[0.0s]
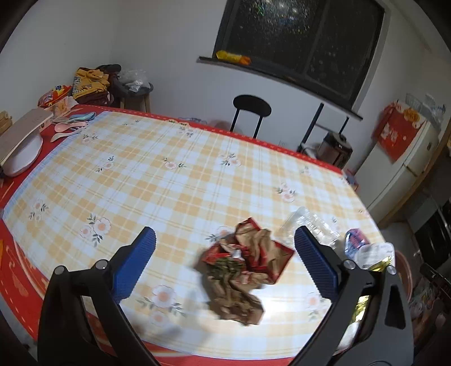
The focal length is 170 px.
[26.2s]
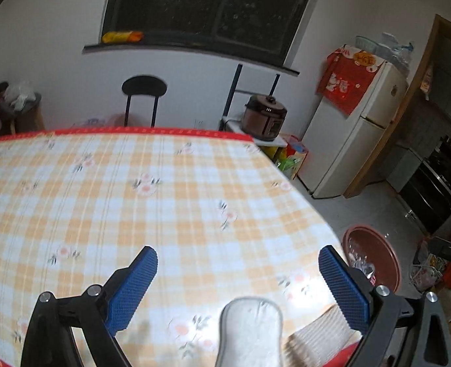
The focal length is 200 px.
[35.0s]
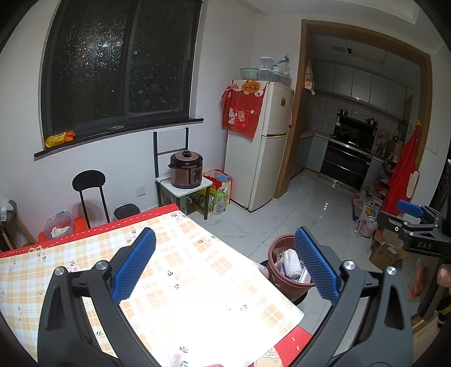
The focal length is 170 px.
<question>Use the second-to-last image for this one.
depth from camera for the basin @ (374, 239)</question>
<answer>51.3 centimeters.</answer>
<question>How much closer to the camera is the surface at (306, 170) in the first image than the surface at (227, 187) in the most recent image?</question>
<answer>126.5 centimeters.</answer>
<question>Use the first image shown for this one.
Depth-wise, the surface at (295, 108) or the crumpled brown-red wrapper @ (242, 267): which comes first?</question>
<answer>The crumpled brown-red wrapper @ (242, 267).</answer>
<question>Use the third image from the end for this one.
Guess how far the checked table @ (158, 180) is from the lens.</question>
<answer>38.5 centimeters.</answer>
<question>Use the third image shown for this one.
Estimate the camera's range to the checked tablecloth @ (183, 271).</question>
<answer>45.1 centimeters.</answer>
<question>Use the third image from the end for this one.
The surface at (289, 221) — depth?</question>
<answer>38.3 centimeters.</answer>
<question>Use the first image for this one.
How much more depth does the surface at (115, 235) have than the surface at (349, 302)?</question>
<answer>21.9 centimeters.</answer>
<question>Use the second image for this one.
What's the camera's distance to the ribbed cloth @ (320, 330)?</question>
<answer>20.6 centimeters.</answer>
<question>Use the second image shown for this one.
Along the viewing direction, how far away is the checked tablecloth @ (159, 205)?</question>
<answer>37.5 centimeters.</answer>
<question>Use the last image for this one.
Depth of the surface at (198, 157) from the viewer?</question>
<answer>139.1 centimeters.</answer>
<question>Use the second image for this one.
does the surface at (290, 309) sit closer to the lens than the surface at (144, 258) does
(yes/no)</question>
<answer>No.</answer>
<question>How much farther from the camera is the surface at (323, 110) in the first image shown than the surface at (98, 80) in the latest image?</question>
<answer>38.2 centimeters.</answer>
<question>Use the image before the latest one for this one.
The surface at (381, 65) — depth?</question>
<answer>93.4 centimeters.</answer>
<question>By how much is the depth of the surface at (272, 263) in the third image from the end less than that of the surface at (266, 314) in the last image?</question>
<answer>8.0 centimeters.</answer>
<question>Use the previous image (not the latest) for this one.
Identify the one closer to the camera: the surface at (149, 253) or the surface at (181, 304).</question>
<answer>The surface at (149, 253).</answer>
